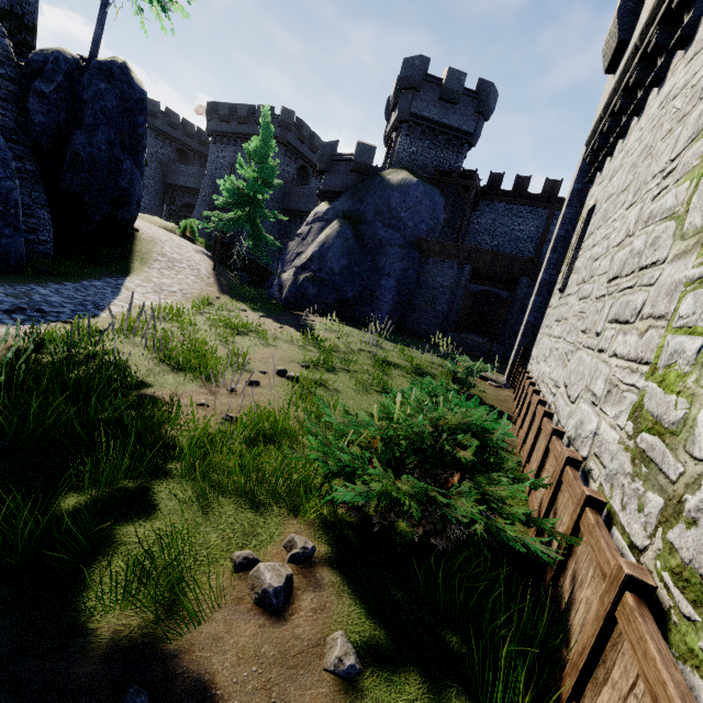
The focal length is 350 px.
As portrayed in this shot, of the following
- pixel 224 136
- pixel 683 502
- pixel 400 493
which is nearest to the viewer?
pixel 683 502

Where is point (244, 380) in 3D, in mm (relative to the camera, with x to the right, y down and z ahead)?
(-2127, 578, 6980)

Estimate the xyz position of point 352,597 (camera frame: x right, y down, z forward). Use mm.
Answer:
(4, 1952, 2795)

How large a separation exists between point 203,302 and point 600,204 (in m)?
13.1

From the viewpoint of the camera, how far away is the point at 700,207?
324 centimetres

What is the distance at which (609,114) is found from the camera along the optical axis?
29.3ft

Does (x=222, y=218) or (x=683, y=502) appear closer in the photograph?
(x=683, y=502)

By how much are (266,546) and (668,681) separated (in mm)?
2641

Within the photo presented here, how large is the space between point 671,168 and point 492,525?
15.9 ft

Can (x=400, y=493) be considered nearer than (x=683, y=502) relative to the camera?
No

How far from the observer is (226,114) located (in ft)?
125

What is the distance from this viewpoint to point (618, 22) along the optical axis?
8.70m

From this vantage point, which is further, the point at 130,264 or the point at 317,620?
the point at 130,264

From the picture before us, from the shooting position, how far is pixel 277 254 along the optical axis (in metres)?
40.3

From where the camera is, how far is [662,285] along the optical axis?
348 cm

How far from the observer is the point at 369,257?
2144cm

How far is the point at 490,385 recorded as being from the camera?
39.0ft

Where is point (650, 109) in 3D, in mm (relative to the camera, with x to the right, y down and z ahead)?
(5525, -4471, 6488)

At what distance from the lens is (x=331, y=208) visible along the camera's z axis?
77.1 feet

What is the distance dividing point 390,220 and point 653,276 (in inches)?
769

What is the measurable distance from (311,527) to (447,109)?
93.6ft

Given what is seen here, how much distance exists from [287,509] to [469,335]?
19360mm

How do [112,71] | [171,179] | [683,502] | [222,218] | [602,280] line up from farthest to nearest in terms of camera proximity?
1. [171,179]
2. [222,218]
3. [112,71]
4. [602,280]
5. [683,502]
